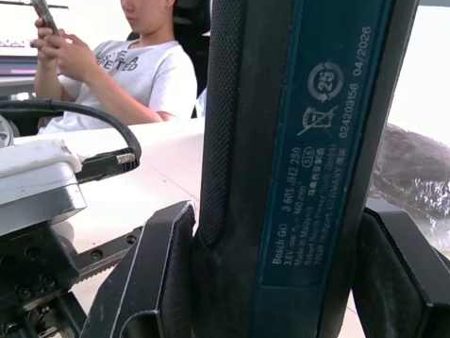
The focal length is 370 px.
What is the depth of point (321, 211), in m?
0.066
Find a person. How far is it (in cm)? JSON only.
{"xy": [113, 60], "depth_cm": 102.0}
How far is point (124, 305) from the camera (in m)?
0.060
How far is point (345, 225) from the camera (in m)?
0.069
